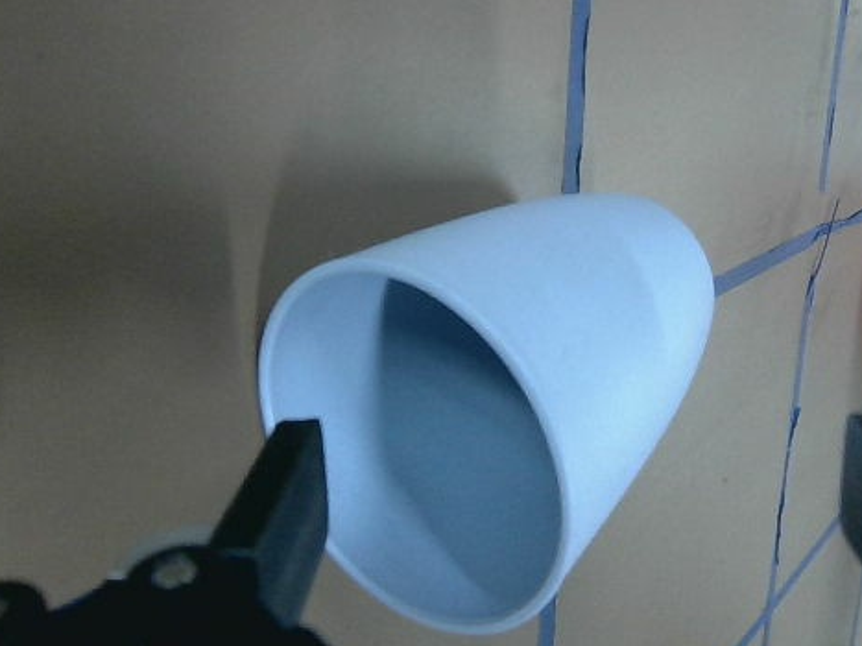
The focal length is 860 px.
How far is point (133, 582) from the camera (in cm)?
9.6
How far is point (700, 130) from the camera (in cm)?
34.4
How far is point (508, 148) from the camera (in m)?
0.250
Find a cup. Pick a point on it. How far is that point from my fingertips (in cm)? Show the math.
Where the fingertips would meet: pixel (583, 428), depth ~ 15.9 cm
Cup: pixel (586, 318), depth ~ 17.0 cm
Forward = object depth - fingertip depth = 17.0 - 15.9 = 1.1 cm
Right of the fingertips ~ 0.1 cm
Down from the fingertips ~ -1.9 cm
Total distance = sqrt(forward**2 + right**2 + down**2) = sqrt(1.1**2 + 0.1**2 + (-1.9)**2) = 2.2 cm
